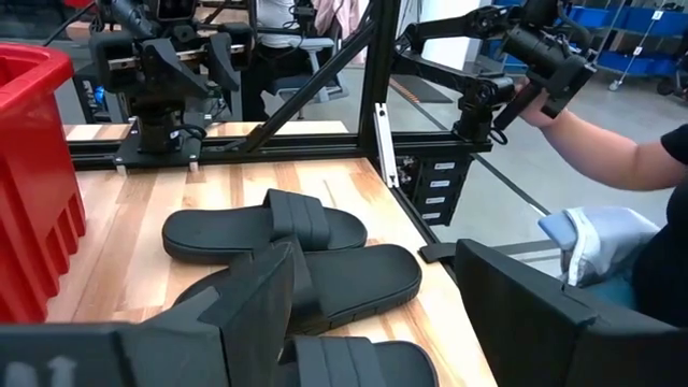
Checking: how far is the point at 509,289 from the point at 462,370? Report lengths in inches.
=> 11.8 inches.
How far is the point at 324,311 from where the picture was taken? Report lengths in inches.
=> 13.1 inches.
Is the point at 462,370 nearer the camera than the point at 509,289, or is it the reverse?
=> The point at 509,289.
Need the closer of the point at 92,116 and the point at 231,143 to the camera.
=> The point at 231,143.
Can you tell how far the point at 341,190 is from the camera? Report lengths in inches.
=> 22.5 inches.
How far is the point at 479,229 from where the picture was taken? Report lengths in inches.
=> 78.8 inches.
